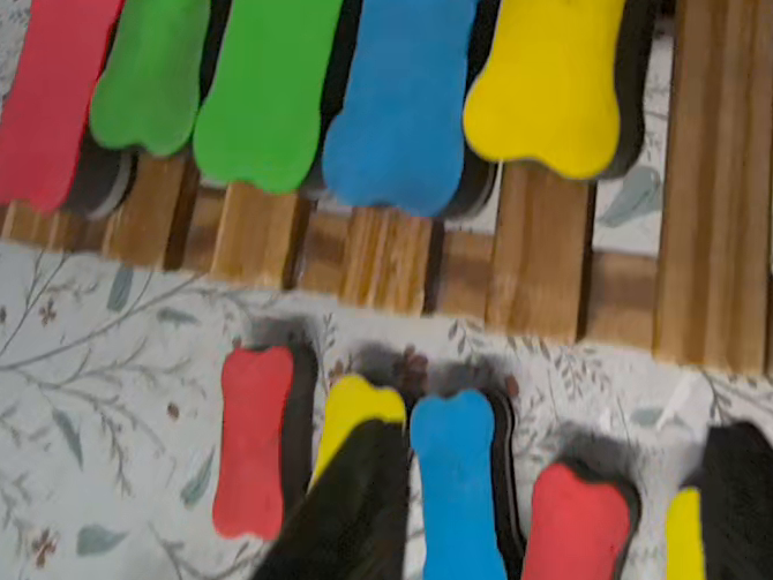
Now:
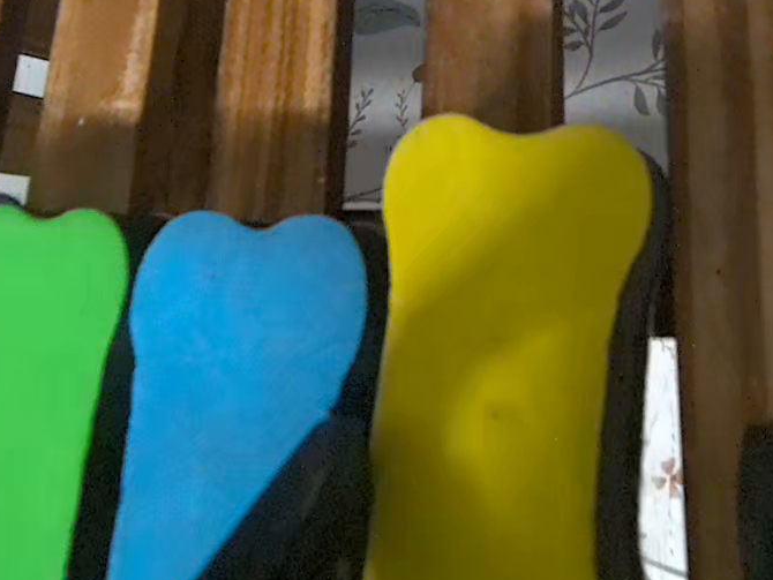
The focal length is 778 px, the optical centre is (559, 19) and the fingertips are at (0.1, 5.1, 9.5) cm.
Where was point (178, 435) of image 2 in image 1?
[388, 16]
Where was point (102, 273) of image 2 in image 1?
out of view
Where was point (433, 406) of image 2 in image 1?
out of view
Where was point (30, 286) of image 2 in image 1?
out of view
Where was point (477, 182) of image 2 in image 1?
out of view
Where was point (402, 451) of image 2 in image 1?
[511, 18]
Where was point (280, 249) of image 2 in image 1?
out of view
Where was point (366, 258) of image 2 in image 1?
out of view
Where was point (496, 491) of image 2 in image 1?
[562, 37]
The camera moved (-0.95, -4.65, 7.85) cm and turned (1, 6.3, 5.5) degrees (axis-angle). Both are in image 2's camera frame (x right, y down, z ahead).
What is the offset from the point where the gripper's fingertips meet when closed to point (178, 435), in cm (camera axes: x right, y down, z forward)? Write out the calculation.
In image 1: (388, 16)
Lens distortion: small
Corrected for the turn = (388, 16) rotated by (-1, -6.3, -5.5) degrees = (297, 51)
Parallax in y = 51 - 435 = -384 px
Pixels from centre = 51 - 19 = 32 px
Depth = (focal length · move down - pixels from centre · move ahead) / parallax = (778 · (-4.65) - 32 · 7.85) / (-384) = (-3617.7 - 251.2) / (-384) = -3868.9 / (-384) = 10.1 cm
Right of the camera ≈ -4.9 cm
Down from the camera ≈ 5.1 cm
Offset = (right, down, depth) - fingertips = (-4.9, 5.1, 10.1) - (0.1, 5.1, 9.5) = (-5.0, 0.0, 0.6) cm
Would the fingertips close on that exact spot? no
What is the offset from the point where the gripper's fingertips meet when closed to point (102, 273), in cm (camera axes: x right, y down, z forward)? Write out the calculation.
In image 1: out of view, so can't triangulate
Depth by eye ≈ 11.9 cm
Right of the camera ≈ -7.0 cm
Down from the camera ≈ 3.6 cm
Offset = (right, down, depth) - fingertips = (-7.0, 3.6, 11.9) - (0.1, 5.1, 9.5) = (-7.1, -1.5, 2.4) cm
Would the fingertips close on that exact spot? no
